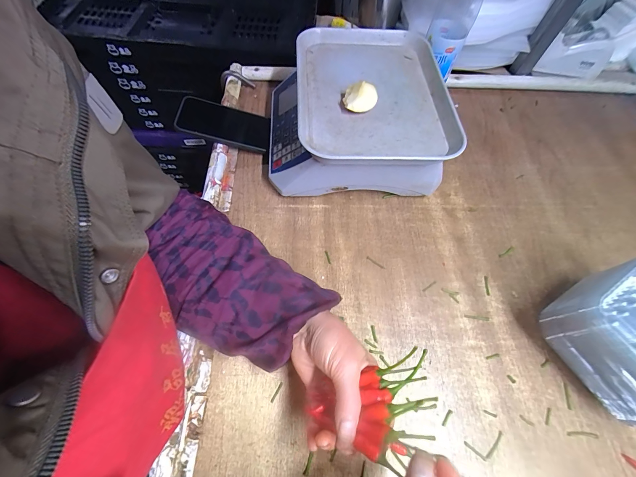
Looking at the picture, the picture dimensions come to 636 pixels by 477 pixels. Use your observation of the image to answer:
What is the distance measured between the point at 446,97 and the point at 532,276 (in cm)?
28.7

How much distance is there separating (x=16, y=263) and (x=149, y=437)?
16.4cm

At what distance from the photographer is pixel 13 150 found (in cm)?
12.3

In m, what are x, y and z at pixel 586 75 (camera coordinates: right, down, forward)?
(0.589, -0.357, 0.623)

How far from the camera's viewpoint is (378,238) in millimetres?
422

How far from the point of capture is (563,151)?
52.4cm

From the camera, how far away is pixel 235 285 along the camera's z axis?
280mm

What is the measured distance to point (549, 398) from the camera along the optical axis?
0.33m

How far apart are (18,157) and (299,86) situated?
1.145 feet

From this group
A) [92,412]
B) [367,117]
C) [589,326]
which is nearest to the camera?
[92,412]

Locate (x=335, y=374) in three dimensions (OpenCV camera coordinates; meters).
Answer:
(0.015, 0.117, 0.244)

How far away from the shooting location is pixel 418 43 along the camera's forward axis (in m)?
0.48

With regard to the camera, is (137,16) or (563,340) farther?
(137,16)

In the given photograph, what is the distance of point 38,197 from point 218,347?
0.739 feet

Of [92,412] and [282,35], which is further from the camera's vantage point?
[282,35]

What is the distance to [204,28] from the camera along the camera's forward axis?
0.65 metres

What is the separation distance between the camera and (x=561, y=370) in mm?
349

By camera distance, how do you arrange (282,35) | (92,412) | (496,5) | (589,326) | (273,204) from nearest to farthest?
(92,412) → (589,326) → (273,204) → (496,5) → (282,35)

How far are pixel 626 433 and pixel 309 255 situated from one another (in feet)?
1.37

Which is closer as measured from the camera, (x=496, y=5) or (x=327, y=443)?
(x=327, y=443)

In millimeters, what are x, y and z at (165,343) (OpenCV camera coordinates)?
(-135, 92, 251)

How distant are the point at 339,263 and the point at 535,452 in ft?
0.98

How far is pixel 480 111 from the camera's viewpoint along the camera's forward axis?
571 mm
